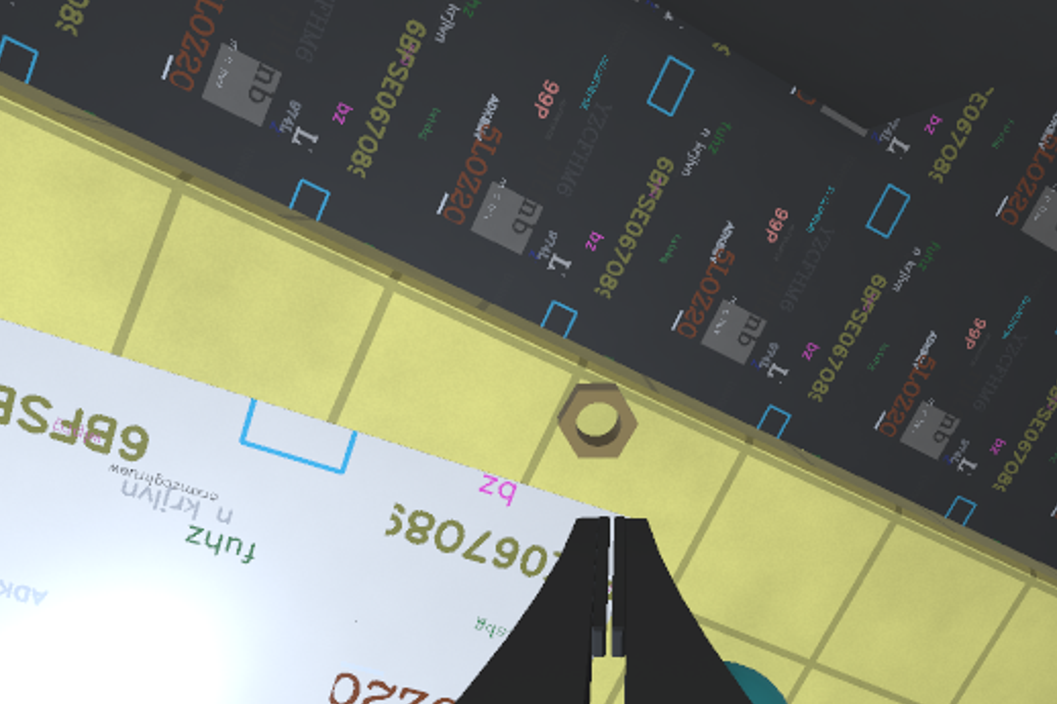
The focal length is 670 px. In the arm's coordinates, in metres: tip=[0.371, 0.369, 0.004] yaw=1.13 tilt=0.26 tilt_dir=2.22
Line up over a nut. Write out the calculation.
Nut: pixel (602, 441)
Spot straight below the gripper: (587, 423)
Error right in the picture: about 0.004 m
Error up in the picture: about -0.004 m
Picture right, in the arm's axes = (cos(yaw), sin(yaw)) = (cos(1.13), sin(1.13)) = (0.427, 0.904)
Picture up, in the arm's axes = (-sin(yaw), cos(yaw)) = (-0.904, 0.427)
Move = error right * picture right + error up * picture up = 0.004 * (0.427, 0.904) + (-0.004) * (-0.904, 0.427) = (0.005, 0.002) m
New position = tip + move = (0.371, 0.369) + (0.005, 0.002) = (0.376, 0.371) m
Length of the move = sqrt(0.005^2 + 0.002^2) = 0.005 m
Already lined up (within 0.02 m)? 0.005 < 0.02, so yes
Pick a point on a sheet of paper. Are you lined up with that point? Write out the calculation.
Sheet of paper: pixel (211, 613)
Spot straight below the gripper: (587, 423)
Error right in the picture: about -0.109 m
Error up in the picture: about -0.053 m
Picture right, in the arm's axes = (cos(yaw), sin(yaw)) = (cos(1.13), sin(1.13)) = (0.427, 0.904)
Picture up, in the arm's axes = (-sin(yaw), cos(yaw)) = (-0.904, 0.427)
Move = error right * picture right + error up * picture up = -0.109 * (0.427, 0.904) + (-0.053) * (-0.904, 0.427) = (0.001, -0.121) m
New position = tip + move = (0.371, 0.369) + (0.001, -0.121) = (0.372, 0.248) m
Length of the move = sqrt(0.001^2 + (-0.121)^2) = 0.121 m
Lined up (within 0.02 m)? 0.121 >= 0.02, so no
